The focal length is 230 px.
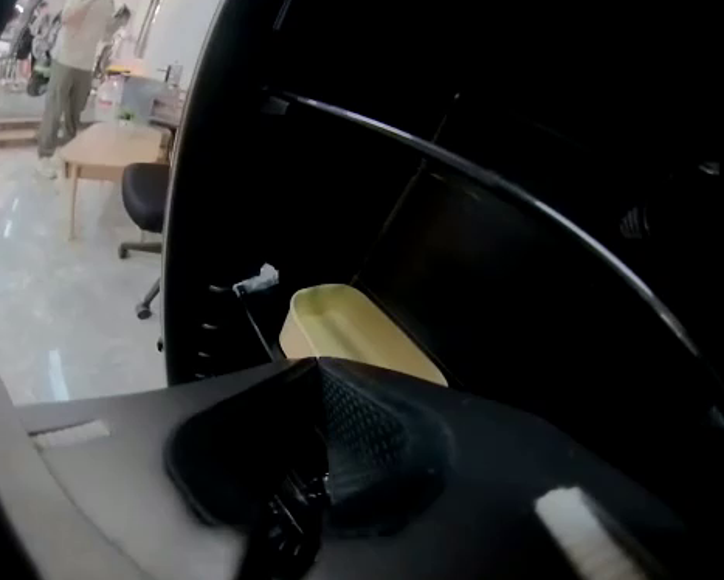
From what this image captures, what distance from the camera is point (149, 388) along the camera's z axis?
0.567 metres

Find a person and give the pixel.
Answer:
(75,42)

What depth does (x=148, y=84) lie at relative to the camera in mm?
975

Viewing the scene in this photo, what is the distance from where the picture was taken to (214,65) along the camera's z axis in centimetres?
8.7

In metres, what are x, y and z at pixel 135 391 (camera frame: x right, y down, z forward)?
(-0.686, 0.365, 0.530)

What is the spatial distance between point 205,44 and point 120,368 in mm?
935

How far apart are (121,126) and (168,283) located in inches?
63.51

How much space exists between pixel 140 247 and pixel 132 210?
0.468 metres

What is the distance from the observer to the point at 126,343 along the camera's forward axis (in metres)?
0.592

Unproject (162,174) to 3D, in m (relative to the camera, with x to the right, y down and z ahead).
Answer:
(-0.793, -0.438, 0.653)

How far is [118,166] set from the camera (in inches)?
22.22

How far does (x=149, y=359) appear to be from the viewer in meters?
0.623

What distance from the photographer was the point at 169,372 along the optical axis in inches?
10.56

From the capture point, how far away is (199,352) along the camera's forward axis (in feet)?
0.922
